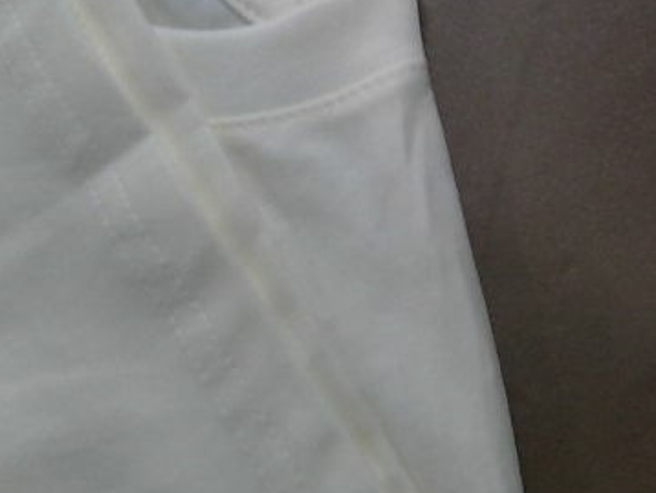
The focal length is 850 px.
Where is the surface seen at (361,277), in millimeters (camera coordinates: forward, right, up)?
(175, 7, -6)

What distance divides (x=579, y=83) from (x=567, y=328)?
5.2cm

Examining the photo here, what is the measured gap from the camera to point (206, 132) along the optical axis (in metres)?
0.185

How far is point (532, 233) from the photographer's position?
0.564 feet

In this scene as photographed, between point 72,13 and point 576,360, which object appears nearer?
point 576,360

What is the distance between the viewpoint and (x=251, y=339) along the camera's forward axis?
177mm

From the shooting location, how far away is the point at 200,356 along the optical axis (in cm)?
17.9

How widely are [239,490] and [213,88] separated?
0.084 meters

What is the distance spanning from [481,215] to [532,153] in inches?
0.67

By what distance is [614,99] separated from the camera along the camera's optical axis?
172 millimetres

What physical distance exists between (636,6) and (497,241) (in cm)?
5.9

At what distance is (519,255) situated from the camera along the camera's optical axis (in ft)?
0.564

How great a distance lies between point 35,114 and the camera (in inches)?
7.60

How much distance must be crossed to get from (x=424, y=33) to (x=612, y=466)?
9.8cm

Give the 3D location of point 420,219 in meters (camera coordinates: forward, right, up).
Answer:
(0.175, 0.019, 0.006)

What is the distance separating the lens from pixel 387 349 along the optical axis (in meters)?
0.172

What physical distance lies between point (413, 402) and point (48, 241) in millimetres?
85

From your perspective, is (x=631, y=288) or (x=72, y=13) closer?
(x=631, y=288)

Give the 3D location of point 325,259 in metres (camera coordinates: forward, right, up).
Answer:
(0.177, 0.000, -0.003)

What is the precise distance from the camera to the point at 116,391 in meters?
0.181

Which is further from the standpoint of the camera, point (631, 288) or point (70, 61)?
point (70, 61)
